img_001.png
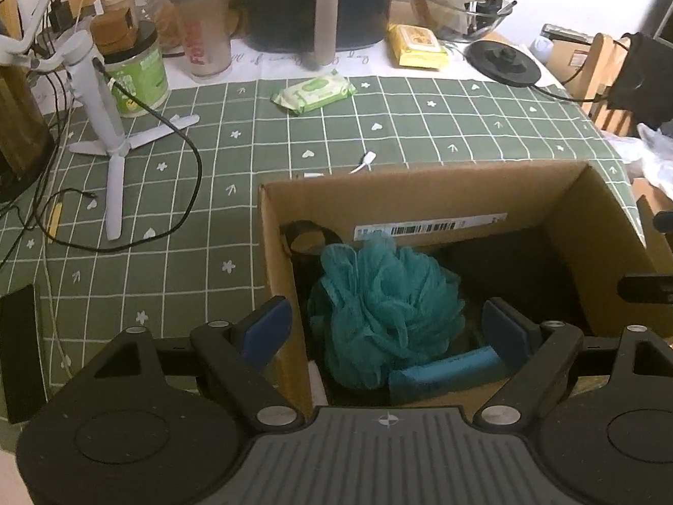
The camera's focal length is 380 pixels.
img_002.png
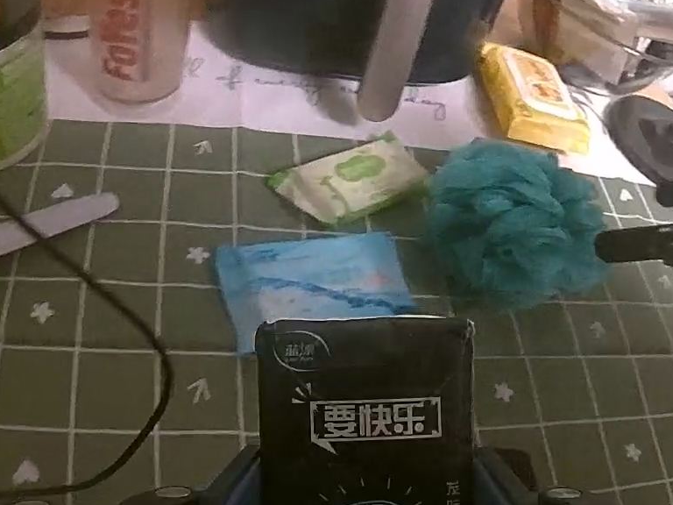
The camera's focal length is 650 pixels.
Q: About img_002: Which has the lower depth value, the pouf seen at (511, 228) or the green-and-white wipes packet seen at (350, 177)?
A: the pouf
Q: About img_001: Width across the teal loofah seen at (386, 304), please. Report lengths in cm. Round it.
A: around 12 centimeters
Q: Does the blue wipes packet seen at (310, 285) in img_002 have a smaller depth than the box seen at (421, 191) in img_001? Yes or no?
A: no
